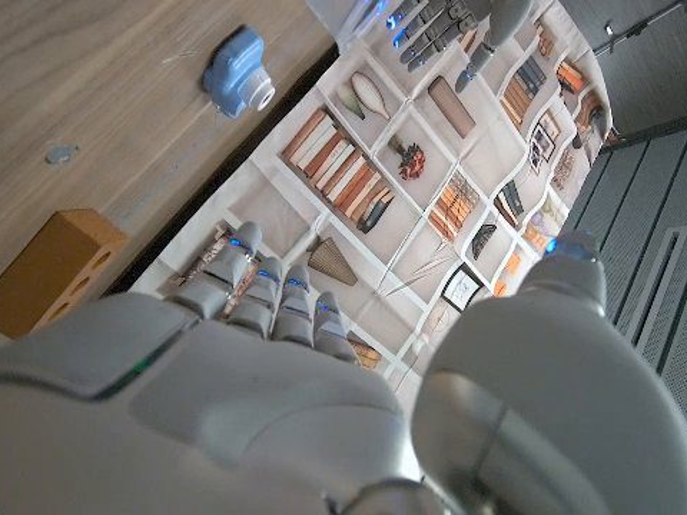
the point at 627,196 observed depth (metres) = 1.730
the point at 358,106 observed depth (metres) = 0.751
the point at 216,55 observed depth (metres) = 0.293
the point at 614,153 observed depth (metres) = 2.005
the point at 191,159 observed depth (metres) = 0.452
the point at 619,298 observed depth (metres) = 1.424
